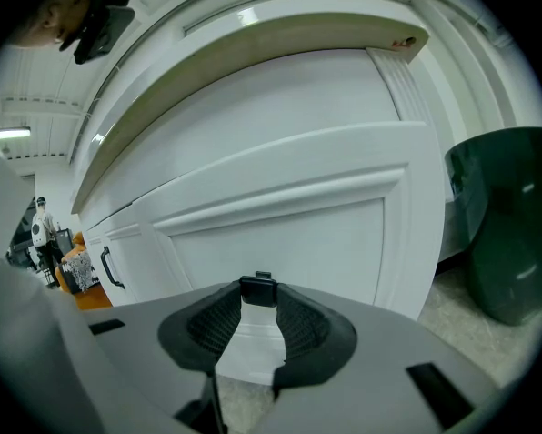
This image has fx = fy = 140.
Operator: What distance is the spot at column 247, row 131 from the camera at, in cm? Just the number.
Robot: 10.3
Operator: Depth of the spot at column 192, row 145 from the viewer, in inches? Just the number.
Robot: 4.5
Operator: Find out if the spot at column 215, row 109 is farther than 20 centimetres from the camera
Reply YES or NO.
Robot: NO
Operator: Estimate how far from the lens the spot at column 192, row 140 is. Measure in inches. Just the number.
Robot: 4.4
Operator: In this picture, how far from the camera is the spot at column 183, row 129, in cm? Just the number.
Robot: 11.1
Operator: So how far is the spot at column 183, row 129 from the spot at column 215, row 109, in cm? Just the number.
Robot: 4.2
